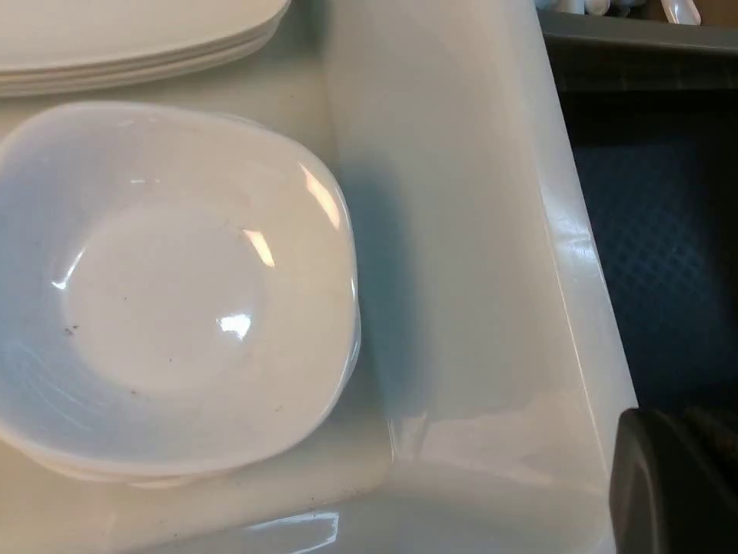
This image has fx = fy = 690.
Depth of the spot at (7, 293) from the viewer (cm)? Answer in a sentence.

The spot at (7, 293) sits 23.0 cm from the camera.

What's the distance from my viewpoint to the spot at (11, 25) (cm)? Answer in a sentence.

The z-distance from the camera to the spot at (11, 25) is 29.7 cm.

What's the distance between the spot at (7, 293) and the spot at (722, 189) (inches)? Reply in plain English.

Straight-line distance, the spot at (7, 293) to the spot at (722, 189): 16.4 in.

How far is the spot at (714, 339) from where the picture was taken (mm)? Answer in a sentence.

Measured from the camera, the spot at (714, 339) is 417 mm away.

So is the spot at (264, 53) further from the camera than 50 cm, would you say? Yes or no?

No.

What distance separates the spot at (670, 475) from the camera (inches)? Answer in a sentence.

Measured from the camera, the spot at (670, 475) is 3.6 in away.

